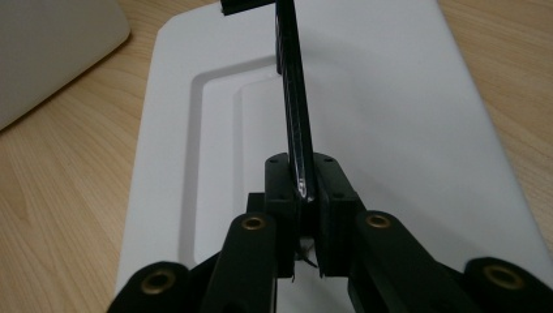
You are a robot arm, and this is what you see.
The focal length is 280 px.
[request] Tell me: point x=236, y=48 or point x=382, y=148, which is nearer the camera?
Options: point x=382, y=148 | point x=236, y=48
[reply] point x=382, y=148
[request] Identify the one closer to the camera: point x=371, y=179 or point x=445, y=230.
Options: point x=445, y=230 | point x=371, y=179
[reply] point x=445, y=230
[request] Based on this photo, what's the distance between point x=236, y=48 and point x=403, y=138?
Options: 200 mm | 109 mm
[reply] 109 mm
[request] Can you tell how far point x=342, y=33 is from the camera?
Options: 648 mm | 330 mm | 168 mm
[reply] 168 mm
[request] In terms of distance from the camera, does point x=403, y=138 exceed point x=110, y=200?
Options: Yes | No
[reply] No
